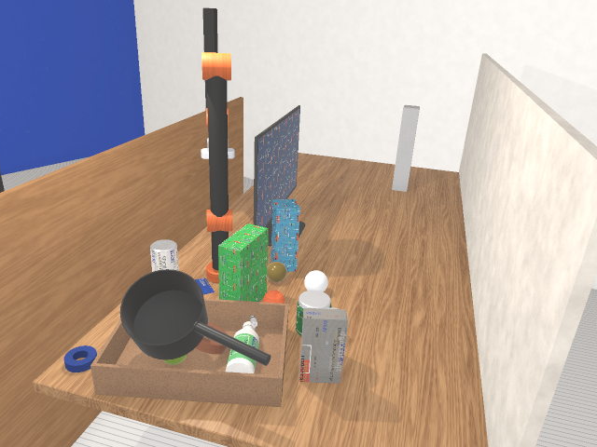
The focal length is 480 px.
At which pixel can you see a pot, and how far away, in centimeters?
[172, 316], 106.0 centimeters

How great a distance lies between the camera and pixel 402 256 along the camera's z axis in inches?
62.61

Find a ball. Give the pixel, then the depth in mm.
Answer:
[316,281], 1314 mm

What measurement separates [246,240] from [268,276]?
23.2cm

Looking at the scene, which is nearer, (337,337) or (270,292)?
(337,337)

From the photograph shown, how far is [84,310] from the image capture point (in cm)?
157.7

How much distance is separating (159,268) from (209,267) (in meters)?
0.143

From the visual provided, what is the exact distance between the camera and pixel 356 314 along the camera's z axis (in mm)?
1273

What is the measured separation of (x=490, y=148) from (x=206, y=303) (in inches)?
39.00

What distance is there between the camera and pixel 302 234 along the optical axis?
170.9cm

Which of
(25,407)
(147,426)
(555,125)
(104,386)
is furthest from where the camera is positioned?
(147,426)

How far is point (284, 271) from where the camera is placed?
54.26 inches

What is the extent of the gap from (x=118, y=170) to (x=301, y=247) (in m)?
0.687

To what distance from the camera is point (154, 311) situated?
3.491 ft

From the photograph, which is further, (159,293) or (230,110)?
(230,110)

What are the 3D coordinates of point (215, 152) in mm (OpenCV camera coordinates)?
(-218, -186, 1237)

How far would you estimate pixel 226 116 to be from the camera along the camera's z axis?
1217 mm

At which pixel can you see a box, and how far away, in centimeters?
(243, 264), 116.1 centimeters

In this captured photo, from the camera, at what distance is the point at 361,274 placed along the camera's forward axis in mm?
1469

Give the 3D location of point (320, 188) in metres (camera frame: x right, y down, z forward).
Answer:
(0.099, -0.158, 2.156)
